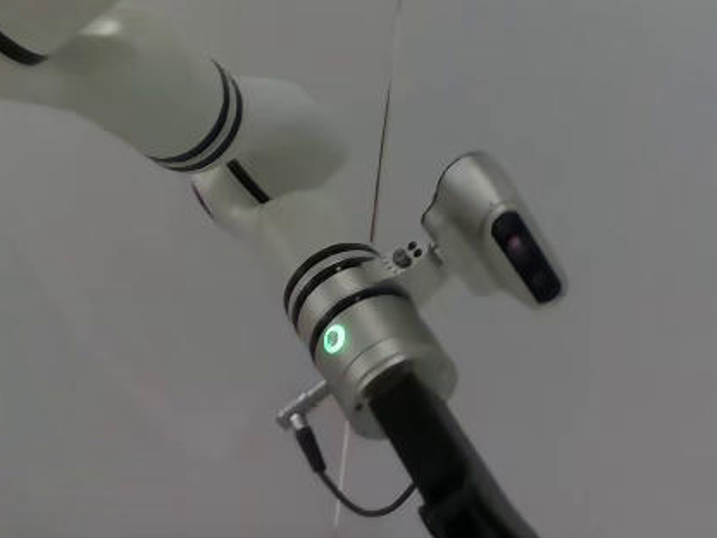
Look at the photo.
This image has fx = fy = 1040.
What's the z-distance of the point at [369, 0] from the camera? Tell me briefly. Close to 701 millimeters.
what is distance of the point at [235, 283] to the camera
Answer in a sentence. The point at [235, 283] sits about 722 millimeters away.
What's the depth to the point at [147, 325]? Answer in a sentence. It's 717 millimeters away.
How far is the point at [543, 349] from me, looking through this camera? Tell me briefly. Maybe 750 millimeters.
